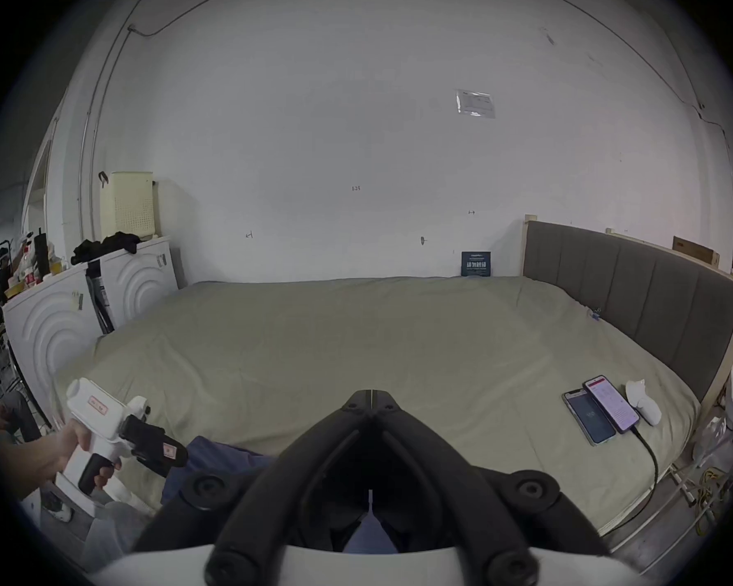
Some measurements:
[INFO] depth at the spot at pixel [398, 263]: 1240 mm
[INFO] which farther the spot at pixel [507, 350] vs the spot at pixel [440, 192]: The spot at pixel [440, 192]
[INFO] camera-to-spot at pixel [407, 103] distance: 951 mm
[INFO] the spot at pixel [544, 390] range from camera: 370 mm
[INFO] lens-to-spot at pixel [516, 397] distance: 371 mm
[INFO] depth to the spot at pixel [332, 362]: 533 mm
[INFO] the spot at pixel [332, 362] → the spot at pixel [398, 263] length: 816 mm
